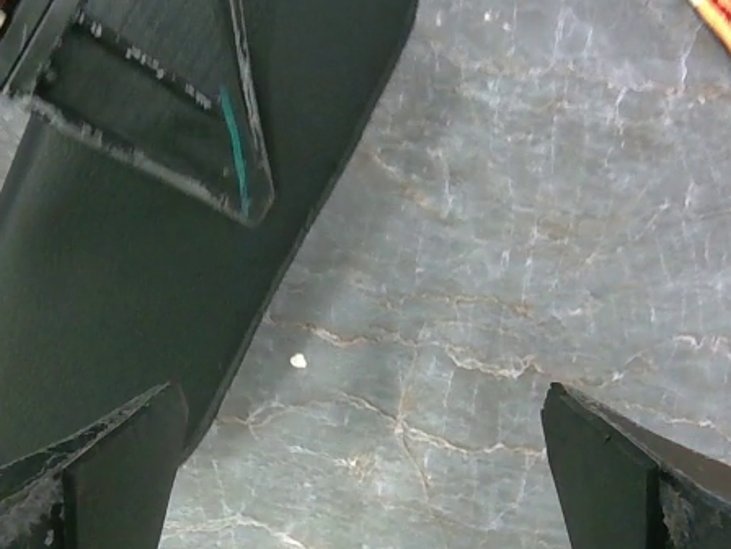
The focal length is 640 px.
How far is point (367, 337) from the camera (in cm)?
30.2
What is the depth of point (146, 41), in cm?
16.2
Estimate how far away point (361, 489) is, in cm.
29.9
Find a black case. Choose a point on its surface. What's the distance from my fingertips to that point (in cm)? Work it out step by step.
Where the fingertips would meet: pixel (363, 401), depth ≈ 14.9 cm
Black case: pixel (111, 286), depth ≈ 20.2 cm
Ahead = object depth - fingertip depth = 20.2 - 14.9 = 5.3 cm
Right of the fingertips ≈ -8.1 cm
Down from the fingertips ≈ -2.9 cm
Straight-line distance = √(ahead² + right² + down²) = √(5.3² + (-8.1)² + (-2.9)²) = 10.1 cm
